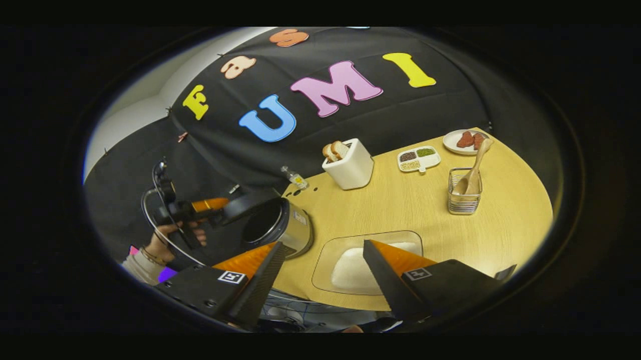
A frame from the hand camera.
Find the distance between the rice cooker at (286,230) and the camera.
38.0 centimeters
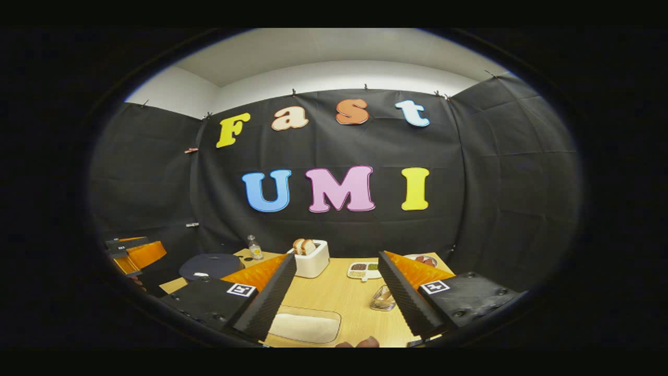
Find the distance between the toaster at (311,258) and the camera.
57.6 centimeters
